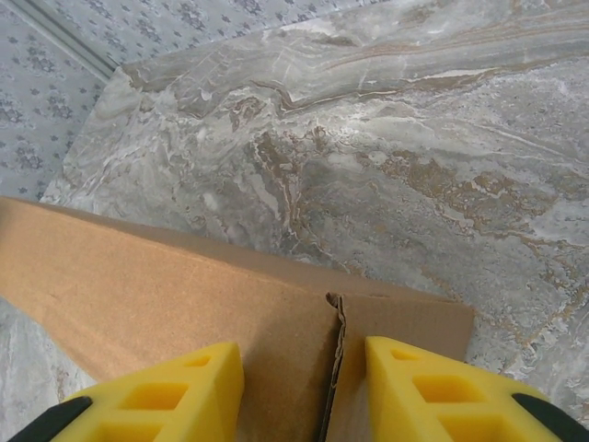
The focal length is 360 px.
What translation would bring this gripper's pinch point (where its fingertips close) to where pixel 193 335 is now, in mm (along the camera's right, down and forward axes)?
(-35, 2, 24)

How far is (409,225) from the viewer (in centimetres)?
26.5

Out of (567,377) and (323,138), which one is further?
(323,138)

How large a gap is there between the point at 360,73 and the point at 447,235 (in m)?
0.195

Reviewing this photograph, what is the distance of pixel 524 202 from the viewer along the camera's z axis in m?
0.231

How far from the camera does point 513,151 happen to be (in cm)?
24.8

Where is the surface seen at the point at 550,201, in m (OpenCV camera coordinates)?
(0.160, -0.013, 0.223)

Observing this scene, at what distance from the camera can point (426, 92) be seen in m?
0.305

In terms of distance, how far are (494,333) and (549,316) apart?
3.0 centimetres

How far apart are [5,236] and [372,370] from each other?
304mm

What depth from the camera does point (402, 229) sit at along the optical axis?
0.873 ft

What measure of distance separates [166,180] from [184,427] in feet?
1.416

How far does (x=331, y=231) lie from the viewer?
0.297 m

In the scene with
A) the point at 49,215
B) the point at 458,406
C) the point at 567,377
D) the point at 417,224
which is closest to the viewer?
the point at 458,406

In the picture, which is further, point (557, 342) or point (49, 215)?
point (49, 215)

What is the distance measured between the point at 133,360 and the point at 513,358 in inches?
7.75

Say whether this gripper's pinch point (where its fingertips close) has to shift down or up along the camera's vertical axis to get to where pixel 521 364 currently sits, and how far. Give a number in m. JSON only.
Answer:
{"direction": "down", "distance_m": 0.044}

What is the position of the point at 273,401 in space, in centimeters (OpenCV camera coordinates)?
(-0.6, 4.6, 9.2)

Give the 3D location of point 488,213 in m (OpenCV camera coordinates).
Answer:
(0.129, -0.006, 0.240)

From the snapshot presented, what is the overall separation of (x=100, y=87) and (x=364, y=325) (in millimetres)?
852

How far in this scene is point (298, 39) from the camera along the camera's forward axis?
1.422 ft

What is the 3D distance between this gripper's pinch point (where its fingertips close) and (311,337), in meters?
0.008

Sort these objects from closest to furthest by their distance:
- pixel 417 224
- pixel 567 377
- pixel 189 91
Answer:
pixel 567 377 < pixel 417 224 < pixel 189 91

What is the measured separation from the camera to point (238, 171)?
38.9 cm

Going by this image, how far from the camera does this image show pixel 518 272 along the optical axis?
217 mm

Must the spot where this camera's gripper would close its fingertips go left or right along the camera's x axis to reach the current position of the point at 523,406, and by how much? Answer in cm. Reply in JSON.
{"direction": "right", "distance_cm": 3.7}

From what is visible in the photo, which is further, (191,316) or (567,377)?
(567,377)
